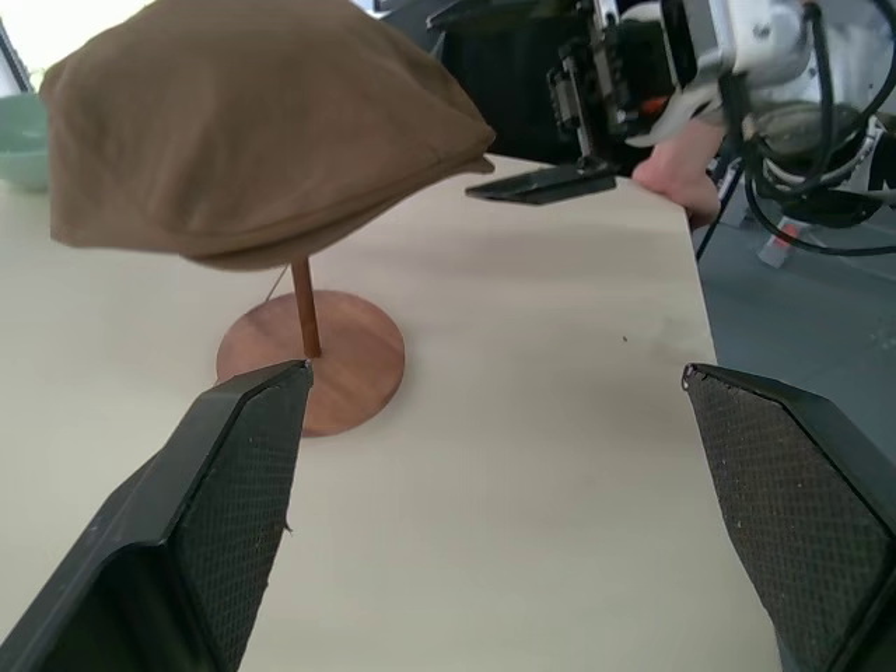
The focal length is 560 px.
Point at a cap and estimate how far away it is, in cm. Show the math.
Location: (268, 126)
Opposite edges: (49, 135), (494, 135)
Apparent size = 494 - 49 = 445 px
Actual size: about 19.8 cm
Depth = focal length * actual size / apparent size = 560 * 19.8 / 445 = 24.9 cm
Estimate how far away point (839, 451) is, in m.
0.068
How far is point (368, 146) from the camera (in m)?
0.246
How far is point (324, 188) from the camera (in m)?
0.241
